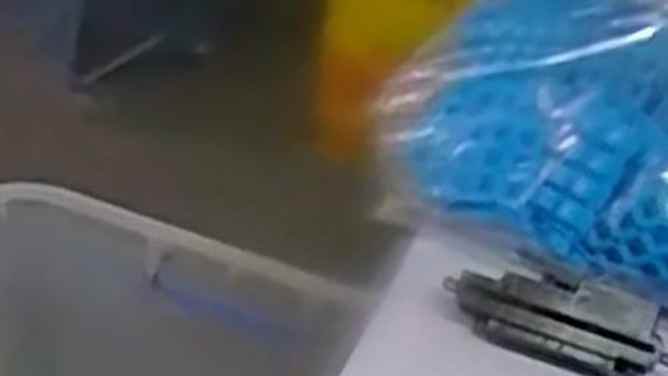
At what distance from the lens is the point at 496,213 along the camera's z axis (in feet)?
1.916

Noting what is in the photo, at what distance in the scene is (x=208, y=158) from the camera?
1902mm

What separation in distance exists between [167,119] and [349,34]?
35.5 cm

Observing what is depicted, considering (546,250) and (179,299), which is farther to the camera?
(179,299)

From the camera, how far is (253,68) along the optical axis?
1.807 m

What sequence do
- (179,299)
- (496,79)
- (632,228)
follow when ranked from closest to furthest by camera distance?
(632,228), (496,79), (179,299)

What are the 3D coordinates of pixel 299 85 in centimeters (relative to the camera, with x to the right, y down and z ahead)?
(-4.8, -14.9, 178.3)

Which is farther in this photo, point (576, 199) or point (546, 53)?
point (546, 53)

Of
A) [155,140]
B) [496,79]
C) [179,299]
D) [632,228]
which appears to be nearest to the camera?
[632,228]

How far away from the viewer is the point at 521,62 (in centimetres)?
64.2

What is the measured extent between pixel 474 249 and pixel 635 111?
10.6cm

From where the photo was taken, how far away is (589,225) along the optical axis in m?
0.564

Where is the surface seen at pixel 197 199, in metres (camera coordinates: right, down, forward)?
(-0.211, 0.019, 1.938)

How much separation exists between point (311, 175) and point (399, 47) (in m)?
0.256

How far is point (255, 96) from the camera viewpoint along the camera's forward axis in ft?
5.987

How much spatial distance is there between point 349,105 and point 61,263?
27.65 inches

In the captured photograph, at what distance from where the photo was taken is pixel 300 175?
1.826m

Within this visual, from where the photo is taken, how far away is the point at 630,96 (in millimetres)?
599

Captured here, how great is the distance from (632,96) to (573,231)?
0.083m

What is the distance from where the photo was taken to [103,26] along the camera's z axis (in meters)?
1.734

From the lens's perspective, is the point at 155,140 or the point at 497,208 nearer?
the point at 497,208

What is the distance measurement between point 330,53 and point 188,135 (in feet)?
0.958

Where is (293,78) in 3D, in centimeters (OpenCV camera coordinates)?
(-5.7, -16.0, 178.3)
